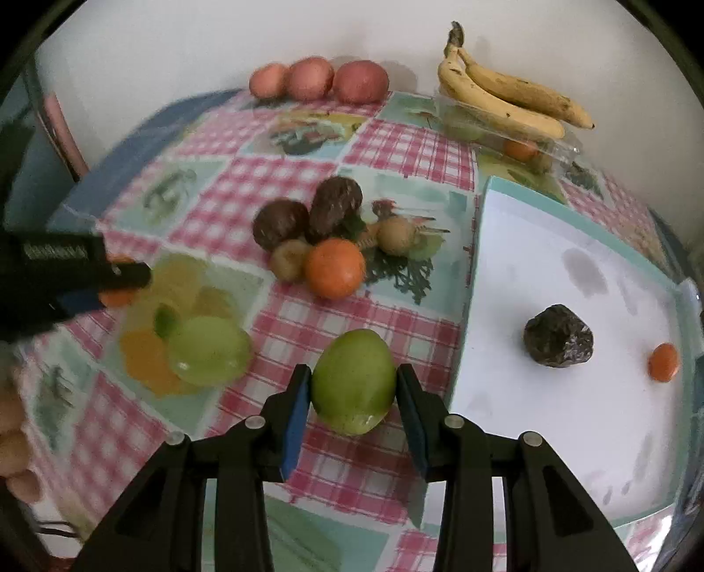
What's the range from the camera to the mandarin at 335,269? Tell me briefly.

Maybe 14.2 centimetres.

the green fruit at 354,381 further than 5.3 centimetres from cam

yes

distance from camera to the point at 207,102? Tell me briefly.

About 36.5 centimetres.

